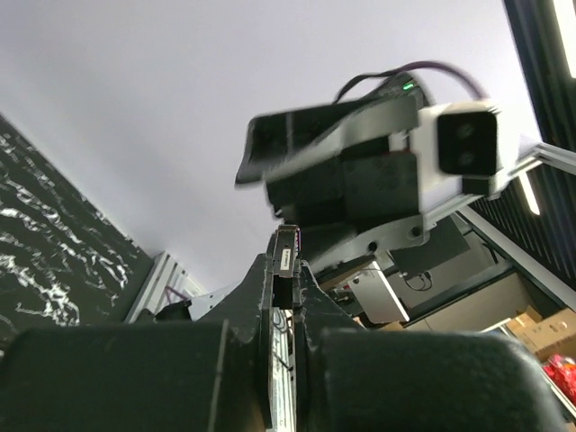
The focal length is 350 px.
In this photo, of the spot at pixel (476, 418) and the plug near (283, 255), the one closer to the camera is the spot at pixel (476, 418).
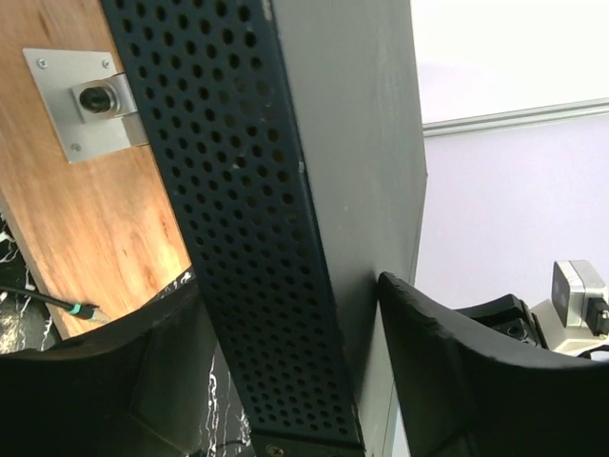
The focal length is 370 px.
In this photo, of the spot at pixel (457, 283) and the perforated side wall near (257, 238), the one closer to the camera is the perforated side wall near (257, 238).
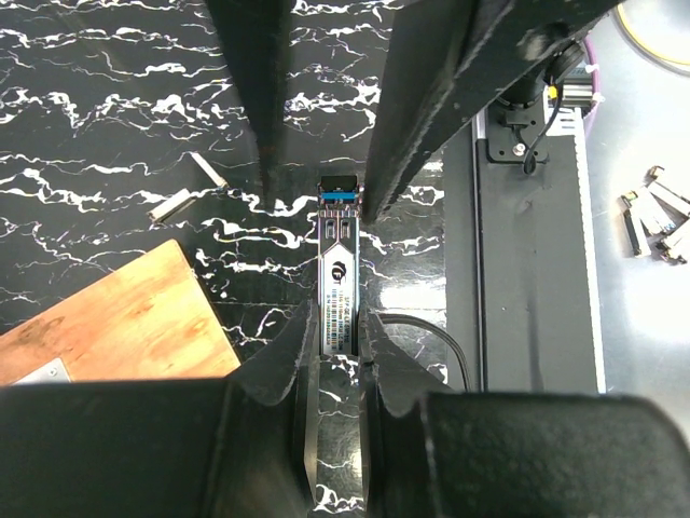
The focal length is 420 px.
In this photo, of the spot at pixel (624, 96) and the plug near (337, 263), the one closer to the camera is the plug near (337, 263).
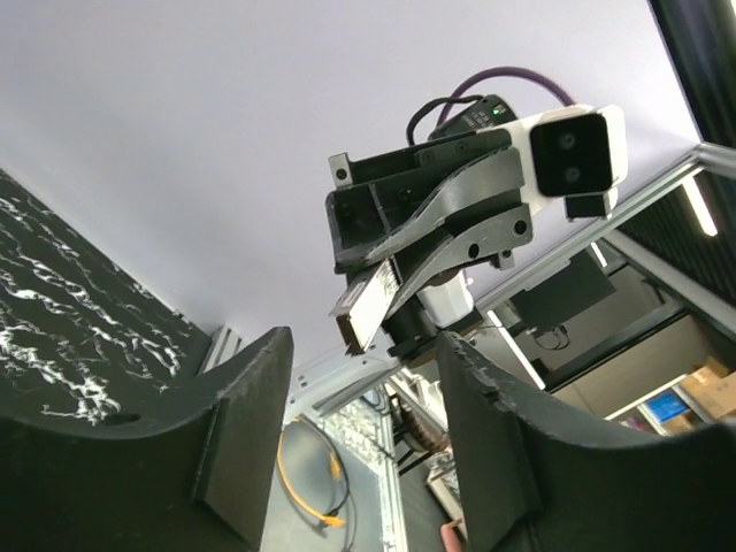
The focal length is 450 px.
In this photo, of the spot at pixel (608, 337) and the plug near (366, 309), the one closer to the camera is the plug near (366, 309).
